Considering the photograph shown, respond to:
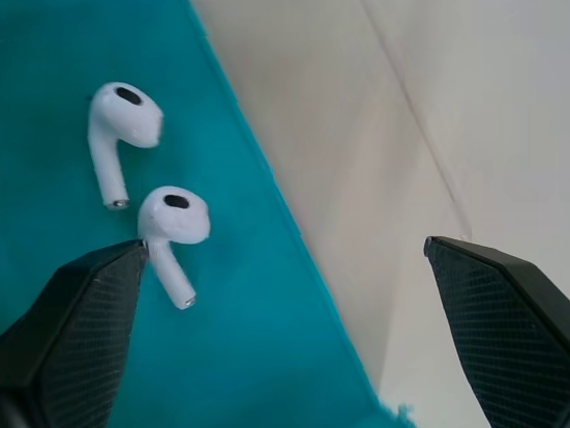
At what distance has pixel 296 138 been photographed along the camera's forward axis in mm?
183

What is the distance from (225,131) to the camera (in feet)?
0.569

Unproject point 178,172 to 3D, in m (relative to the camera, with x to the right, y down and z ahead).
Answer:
(-0.043, -0.017, 0.165)

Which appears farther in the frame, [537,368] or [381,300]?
[381,300]

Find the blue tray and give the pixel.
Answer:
(34,32)

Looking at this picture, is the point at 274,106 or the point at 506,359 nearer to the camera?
the point at 506,359

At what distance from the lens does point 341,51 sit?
0.193m

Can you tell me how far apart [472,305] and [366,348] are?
0.113 meters

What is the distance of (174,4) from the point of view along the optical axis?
169mm

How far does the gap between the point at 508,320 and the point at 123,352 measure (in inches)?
2.86

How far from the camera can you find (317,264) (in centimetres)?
18.3

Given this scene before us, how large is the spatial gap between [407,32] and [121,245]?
17.7cm

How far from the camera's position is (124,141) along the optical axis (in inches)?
6.20

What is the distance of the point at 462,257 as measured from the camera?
0.282ft

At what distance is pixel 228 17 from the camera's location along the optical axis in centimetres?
17.4

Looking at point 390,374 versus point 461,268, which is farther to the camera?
point 390,374

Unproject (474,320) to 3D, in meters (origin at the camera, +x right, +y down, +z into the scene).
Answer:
(0.037, 0.021, 0.081)
